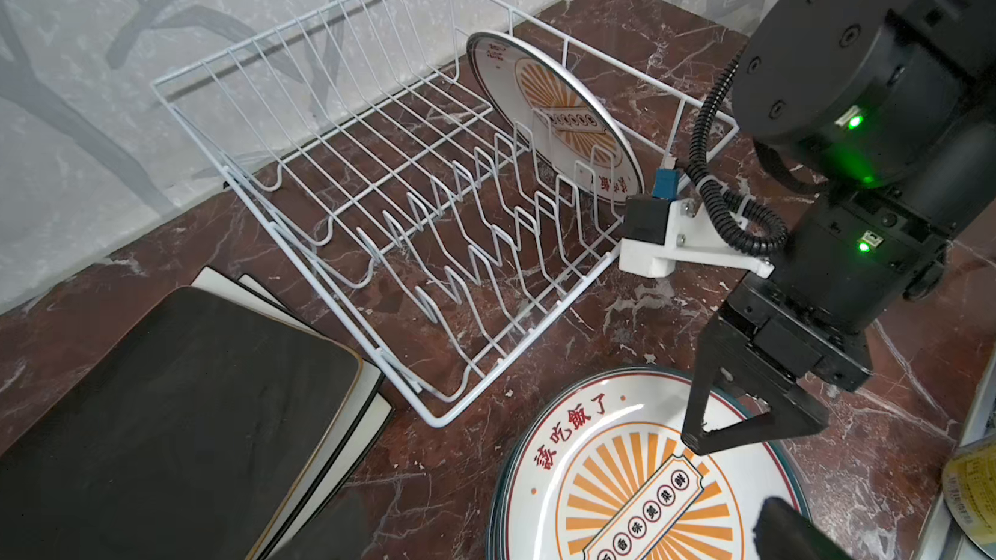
Distance from the fingertips to the round white sunburst plate @ (623, 556): nine inches.
